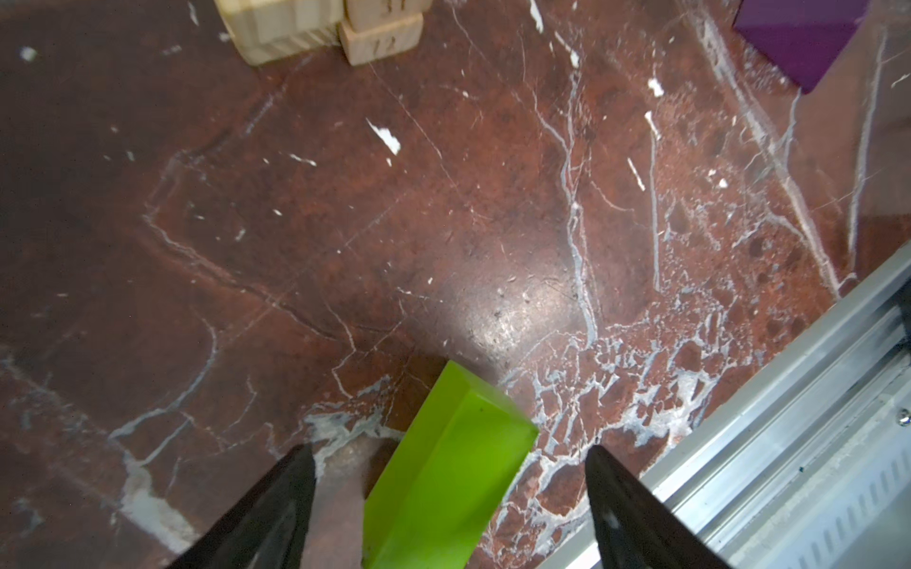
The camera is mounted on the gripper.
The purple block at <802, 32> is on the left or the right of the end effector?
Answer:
Right
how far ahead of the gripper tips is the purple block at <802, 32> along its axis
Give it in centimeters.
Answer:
10.5 cm
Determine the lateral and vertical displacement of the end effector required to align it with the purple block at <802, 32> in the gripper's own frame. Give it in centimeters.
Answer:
15.2 cm to the right; 11.7 cm up
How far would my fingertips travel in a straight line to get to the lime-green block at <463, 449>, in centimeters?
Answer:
0.6 cm
